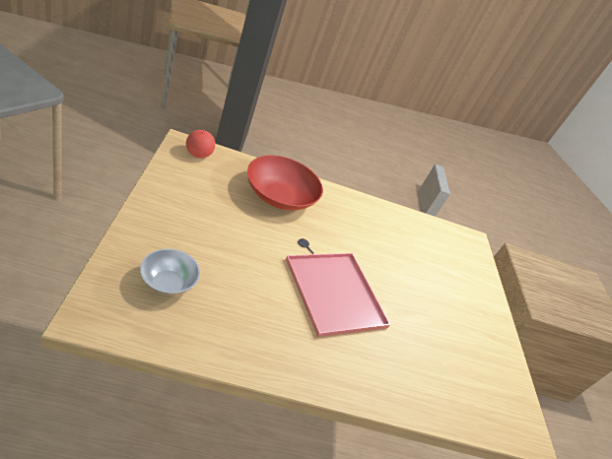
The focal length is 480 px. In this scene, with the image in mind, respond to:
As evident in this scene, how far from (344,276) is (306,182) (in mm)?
279

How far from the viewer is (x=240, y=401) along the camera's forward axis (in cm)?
152.4

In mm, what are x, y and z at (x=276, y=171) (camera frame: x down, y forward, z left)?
(-140, 1165, 72)

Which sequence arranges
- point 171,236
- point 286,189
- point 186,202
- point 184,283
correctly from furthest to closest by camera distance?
point 286,189, point 186,202, point 171,236, point 184,283

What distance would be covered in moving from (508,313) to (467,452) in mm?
378

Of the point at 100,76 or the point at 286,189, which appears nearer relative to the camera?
the point at 286,189

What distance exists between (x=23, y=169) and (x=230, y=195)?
1305mm

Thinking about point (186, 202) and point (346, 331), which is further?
point (186, 202)

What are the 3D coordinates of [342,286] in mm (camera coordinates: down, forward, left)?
(115, 976, -74)

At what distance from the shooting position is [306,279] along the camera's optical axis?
0.956m

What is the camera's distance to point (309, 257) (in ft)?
3.289

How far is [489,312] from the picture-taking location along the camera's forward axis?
107.1 cm

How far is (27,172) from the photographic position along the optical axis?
75.88 inches

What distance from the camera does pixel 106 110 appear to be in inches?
94.53

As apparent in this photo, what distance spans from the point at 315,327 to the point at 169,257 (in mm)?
292

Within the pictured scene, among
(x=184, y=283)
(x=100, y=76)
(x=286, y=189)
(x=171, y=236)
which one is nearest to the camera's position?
(x=184, y=283)

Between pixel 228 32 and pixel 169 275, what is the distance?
6.284 feet

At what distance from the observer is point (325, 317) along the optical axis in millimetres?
900

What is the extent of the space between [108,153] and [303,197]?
1.388 metres

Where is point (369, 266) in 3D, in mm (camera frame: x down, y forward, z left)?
(81, 1051, -138)

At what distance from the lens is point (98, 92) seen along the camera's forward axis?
2493 millimetres

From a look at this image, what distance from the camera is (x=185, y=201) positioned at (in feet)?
3.313
